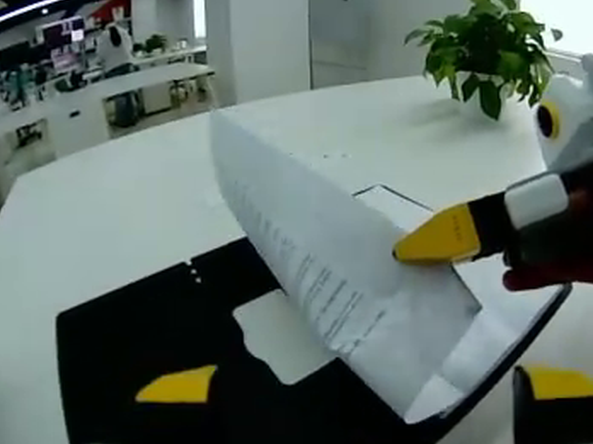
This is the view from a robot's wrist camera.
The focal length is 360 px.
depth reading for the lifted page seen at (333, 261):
9.0 inches
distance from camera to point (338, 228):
9.0 inches
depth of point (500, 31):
27.2 inches
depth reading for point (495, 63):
27.8 inches
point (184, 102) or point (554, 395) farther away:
Point (184, 102)
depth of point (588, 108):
5.8 inches
